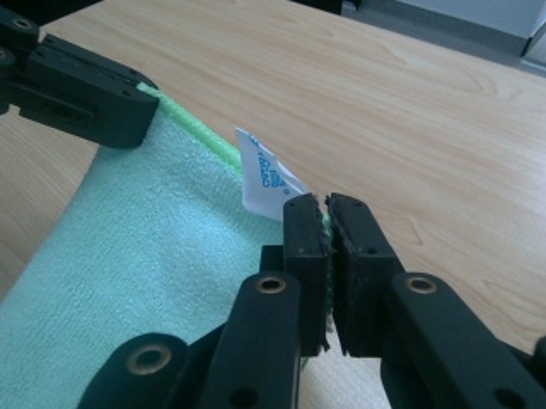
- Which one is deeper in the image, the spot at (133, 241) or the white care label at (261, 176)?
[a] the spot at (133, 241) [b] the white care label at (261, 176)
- [a] the spot at (133, 241)
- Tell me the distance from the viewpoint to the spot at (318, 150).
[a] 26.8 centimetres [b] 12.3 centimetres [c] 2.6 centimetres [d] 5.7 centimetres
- [a] 26.8 centimetres
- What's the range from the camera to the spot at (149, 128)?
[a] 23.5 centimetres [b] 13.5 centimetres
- [b] 13.5 centimetres
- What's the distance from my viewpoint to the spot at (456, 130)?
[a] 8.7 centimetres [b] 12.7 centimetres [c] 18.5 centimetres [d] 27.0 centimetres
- [d] 27.0 centimetres
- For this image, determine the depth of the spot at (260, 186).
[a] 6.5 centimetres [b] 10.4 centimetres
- [b] 10.4 centimetres
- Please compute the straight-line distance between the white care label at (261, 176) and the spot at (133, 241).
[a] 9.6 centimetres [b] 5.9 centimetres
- [b] 5.9 centimetres
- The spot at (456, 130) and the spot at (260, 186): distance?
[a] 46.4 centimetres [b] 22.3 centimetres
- [b] 22.3 centimetres
